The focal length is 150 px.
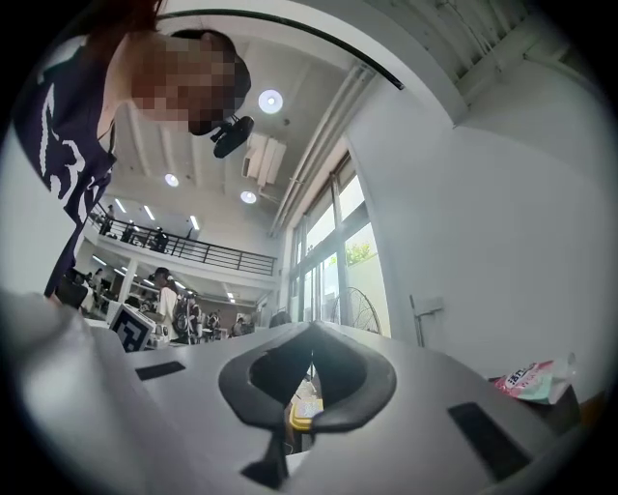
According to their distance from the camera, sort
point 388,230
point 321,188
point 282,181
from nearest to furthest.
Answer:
point 388,230, point 321,188, point 282,181

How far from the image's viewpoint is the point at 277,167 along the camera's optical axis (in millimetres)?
3885

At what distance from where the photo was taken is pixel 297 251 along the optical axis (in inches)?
174.16

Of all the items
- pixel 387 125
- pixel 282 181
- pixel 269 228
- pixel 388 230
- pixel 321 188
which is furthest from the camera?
pixel 269 228

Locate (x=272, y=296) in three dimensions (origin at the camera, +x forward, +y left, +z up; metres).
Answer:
(4.675, 1.285, -1.592)

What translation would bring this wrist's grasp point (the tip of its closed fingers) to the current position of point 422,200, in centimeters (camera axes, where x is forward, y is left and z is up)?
(90.2, -93.0, 45.3)

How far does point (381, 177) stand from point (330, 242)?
1475mm

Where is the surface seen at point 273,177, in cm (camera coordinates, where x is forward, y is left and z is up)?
(414.9, 114.9, 219.3)

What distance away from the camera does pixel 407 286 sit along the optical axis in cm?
98.4

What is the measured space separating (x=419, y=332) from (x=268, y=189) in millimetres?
5218

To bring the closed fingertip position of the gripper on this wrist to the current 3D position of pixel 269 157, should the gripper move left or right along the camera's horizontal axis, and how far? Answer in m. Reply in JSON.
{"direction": "left", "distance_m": 1.139}

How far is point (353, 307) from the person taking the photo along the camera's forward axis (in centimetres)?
186.5

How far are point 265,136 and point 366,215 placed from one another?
10.973ft

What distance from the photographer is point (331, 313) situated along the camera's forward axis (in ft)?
7.525

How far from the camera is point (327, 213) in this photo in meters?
3.288

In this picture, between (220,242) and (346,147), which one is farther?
(220,242)

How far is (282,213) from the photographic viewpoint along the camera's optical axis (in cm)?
487.4

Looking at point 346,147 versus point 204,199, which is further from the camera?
point 204,199

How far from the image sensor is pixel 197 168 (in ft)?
13.015

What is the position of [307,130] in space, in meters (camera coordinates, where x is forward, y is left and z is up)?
(3.239, 0.096, 3.143)

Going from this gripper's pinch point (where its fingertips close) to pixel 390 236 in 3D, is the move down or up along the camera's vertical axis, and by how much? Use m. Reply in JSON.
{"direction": "up", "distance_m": 0.169}

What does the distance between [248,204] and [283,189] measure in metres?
1.734

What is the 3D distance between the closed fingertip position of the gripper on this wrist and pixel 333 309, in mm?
2399

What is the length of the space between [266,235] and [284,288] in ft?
7.628

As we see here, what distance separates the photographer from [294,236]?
16.654 ft

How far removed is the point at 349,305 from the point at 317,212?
2.734 meters

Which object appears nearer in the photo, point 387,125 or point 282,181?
point 387,125
